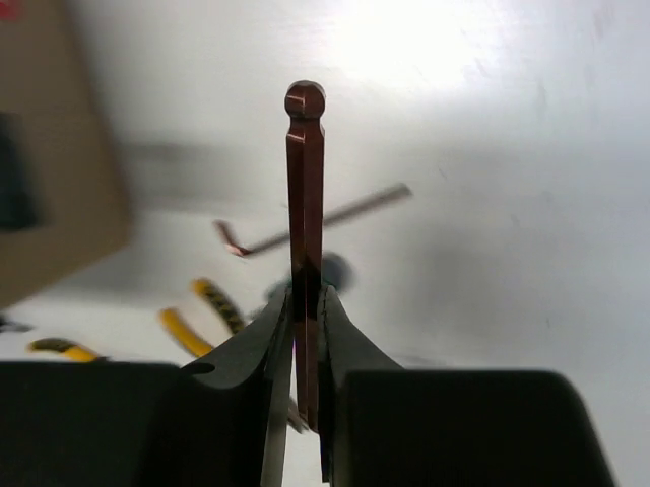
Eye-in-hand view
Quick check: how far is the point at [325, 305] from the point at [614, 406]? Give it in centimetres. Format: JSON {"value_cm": 26.0}
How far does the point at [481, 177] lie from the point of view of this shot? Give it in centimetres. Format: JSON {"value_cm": 24.1}
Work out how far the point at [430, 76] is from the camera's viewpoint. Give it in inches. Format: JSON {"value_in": 9.1}
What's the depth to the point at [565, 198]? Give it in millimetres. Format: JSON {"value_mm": 231}
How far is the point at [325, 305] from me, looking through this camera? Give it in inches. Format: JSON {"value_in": 4.7}
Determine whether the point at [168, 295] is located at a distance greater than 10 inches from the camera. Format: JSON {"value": true}
